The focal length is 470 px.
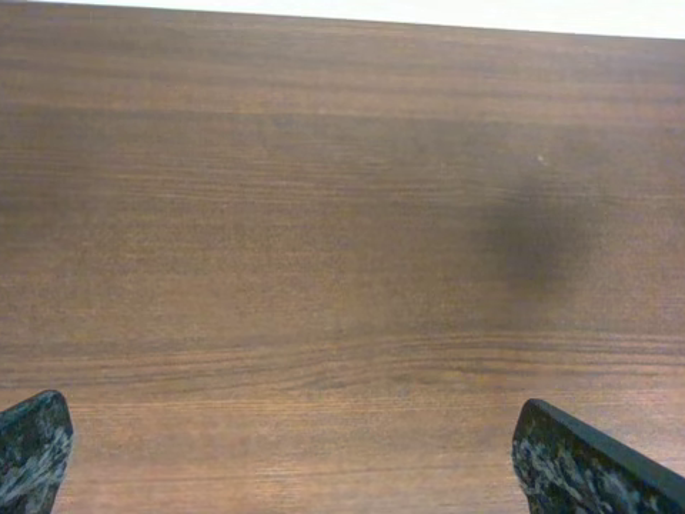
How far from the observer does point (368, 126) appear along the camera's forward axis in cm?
48.7

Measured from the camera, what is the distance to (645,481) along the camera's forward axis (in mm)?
67

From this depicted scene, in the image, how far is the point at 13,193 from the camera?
1.265 feet

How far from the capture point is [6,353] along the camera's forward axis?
0.331 metres

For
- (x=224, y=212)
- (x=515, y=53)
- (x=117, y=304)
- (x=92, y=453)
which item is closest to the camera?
(x=92, y=453)

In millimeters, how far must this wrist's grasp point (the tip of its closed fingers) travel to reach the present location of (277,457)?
273

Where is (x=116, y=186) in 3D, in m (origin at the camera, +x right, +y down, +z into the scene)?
(-0.207, -0.065, 0.407)

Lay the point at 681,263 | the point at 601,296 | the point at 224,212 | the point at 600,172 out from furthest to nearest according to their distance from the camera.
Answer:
1. the point at 600,172
2. the point at 681,263
3. the point at 601,296
4. the point at 224,212

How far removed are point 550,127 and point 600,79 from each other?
116 millimetres

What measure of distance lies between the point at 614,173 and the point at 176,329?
18.68 inches

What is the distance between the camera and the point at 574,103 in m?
0.555

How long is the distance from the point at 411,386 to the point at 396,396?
1.6 centimetres

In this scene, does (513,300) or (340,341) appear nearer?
(340,341)

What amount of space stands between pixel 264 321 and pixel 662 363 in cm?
35.4

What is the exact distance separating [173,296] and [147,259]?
0.136ft

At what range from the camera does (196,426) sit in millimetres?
337

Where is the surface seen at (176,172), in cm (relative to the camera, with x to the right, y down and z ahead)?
(-15.7, -8.0, 42.3)

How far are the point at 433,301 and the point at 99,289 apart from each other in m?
0.284

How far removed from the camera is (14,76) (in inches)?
17.16

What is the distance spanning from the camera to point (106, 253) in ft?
1.242

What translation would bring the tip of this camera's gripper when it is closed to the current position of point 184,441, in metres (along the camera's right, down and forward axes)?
(-0.107, 0.103, 0.237)

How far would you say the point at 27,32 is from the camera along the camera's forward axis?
46.1 centimetres

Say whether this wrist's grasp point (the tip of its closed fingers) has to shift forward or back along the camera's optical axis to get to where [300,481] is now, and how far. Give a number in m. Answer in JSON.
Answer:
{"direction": "forward", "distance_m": 0.241}

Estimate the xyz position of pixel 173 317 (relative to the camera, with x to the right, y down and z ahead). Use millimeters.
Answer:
(-138, 50, 367)

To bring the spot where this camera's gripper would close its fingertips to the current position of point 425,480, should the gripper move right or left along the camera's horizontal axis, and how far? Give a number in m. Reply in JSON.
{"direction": "right", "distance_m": 0.071}

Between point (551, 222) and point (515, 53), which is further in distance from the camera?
point (515, 53)

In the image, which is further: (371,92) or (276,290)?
(371,92)
